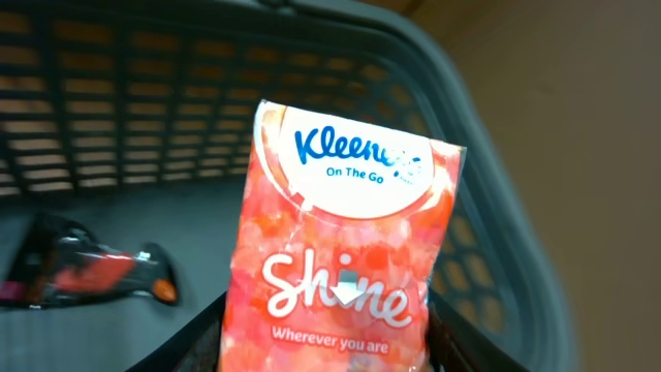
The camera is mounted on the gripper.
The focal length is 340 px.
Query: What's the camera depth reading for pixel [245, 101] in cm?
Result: 29.7 centimeters.
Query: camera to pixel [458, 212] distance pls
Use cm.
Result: 29.5 centimeters.
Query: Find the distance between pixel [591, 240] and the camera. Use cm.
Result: 48.5 centimeters.
